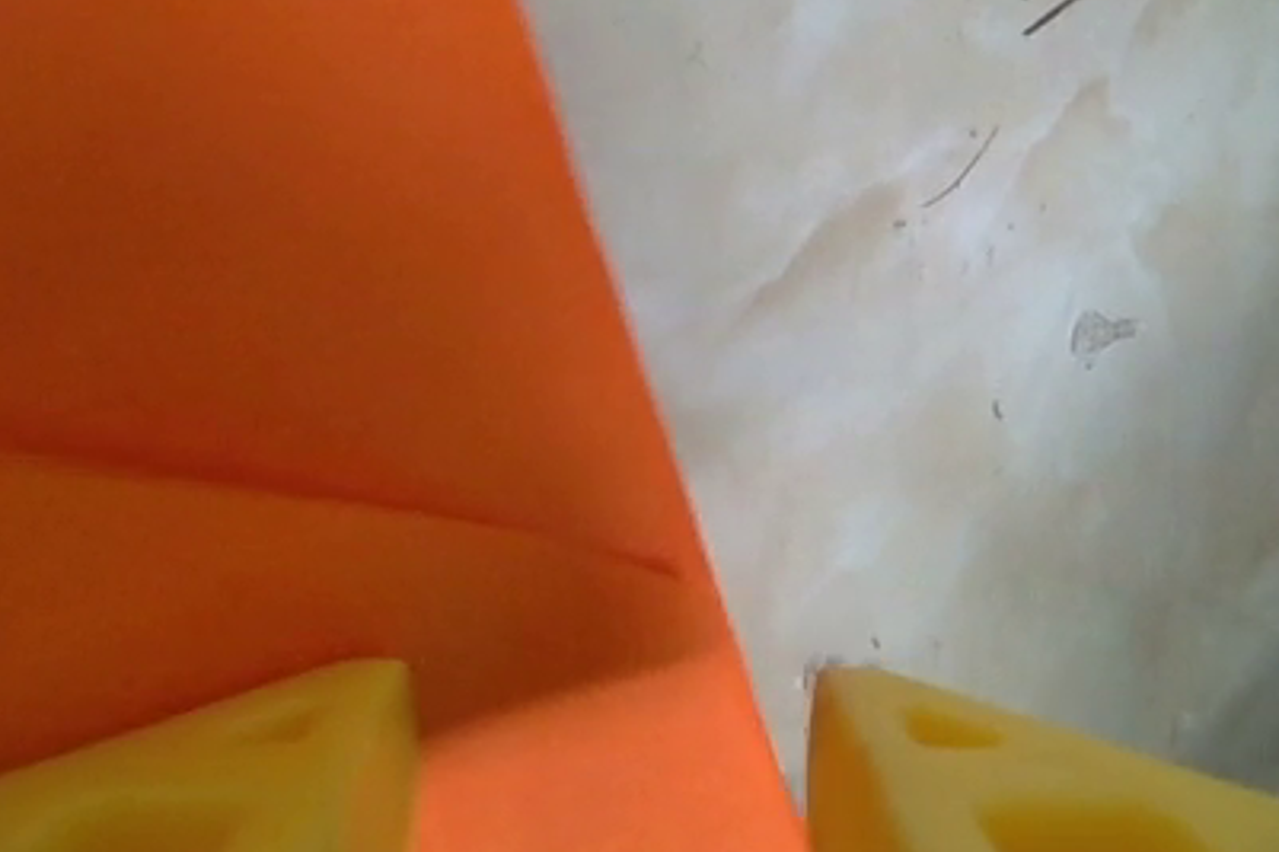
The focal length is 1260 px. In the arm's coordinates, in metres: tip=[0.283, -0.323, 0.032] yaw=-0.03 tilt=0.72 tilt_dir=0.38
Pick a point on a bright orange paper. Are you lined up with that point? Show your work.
Bright orange paper: pixel (196, 221)
Spot straight below the gripper: (571, 694)
Error right in the picture ~ -0.025 m
Error up in the picture ~ 0.039 m
Picture right, in the arm's axes = (cos(yaw), sin(yaw)) = (cos(-0.03), sin(-0.03)) = (1.000, -0.030)
Picture up, in the arm's axes = (-sin(yaw), cos(yaw)) = (0.030, 1.000)
Move = error right * picture right + error up * picture up = -0.025 * (1.000, -0.030) + 0.039 * (0.030, 1.000) = (-0.024, 0.040) m
Goal = tip + move = (0.283, -0.323) + (-0.024, 0.040) = (0.259, -0.283) m
Distance to move = sqrt((-0.024)**2 + 0.040**2) = 0.047 m
Lined up (within 0.02 m)? 0.047 >= 0.02, so no
